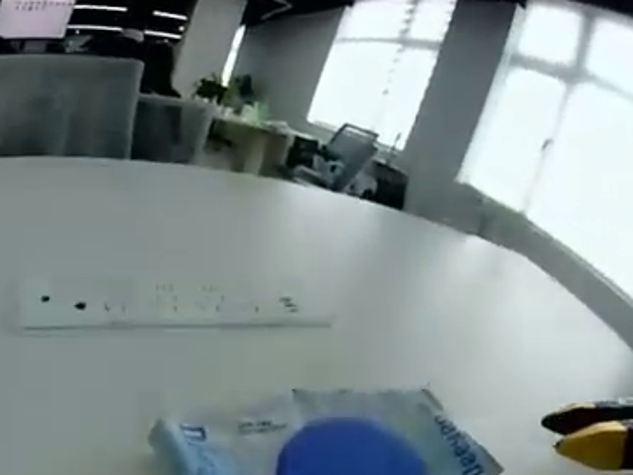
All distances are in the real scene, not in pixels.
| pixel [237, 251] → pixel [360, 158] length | 2.4 meters |
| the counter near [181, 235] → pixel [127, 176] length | 0.3 meters |
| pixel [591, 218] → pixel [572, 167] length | 0.4 meters |
